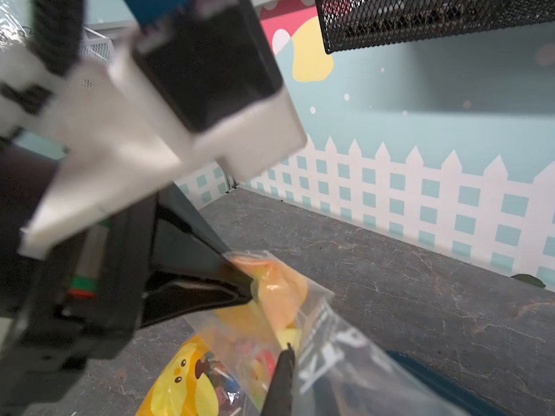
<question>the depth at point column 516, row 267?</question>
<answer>45.3 cm.</answer>
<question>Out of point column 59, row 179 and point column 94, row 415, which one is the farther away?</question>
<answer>Point column 94, row 415.</answer>
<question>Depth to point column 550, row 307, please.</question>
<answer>37.1 cm.</answer>
